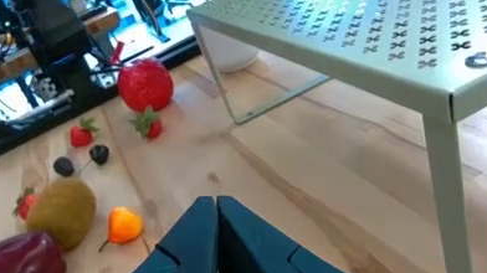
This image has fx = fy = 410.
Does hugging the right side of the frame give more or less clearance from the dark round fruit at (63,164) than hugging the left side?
more

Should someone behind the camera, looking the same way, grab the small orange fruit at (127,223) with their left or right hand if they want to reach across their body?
right

